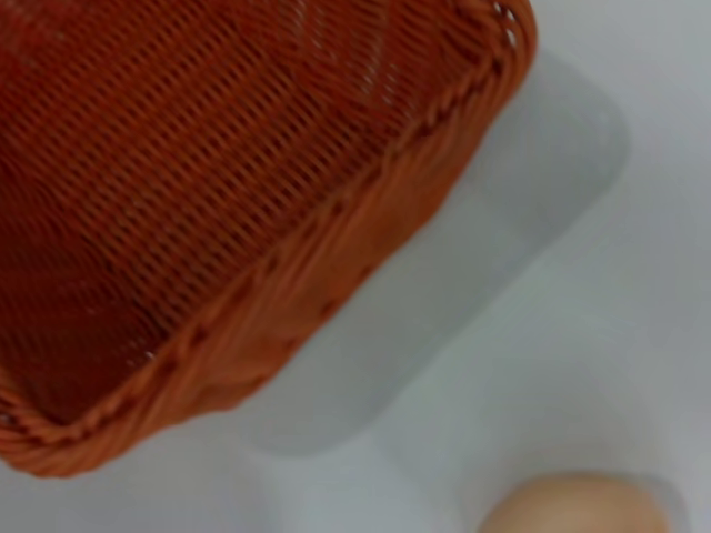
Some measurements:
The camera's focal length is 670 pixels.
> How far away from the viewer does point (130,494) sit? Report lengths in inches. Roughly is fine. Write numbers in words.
ten inches
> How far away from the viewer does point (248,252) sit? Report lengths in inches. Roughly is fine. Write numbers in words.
eleven inches
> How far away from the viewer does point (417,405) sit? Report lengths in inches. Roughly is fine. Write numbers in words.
ten inches
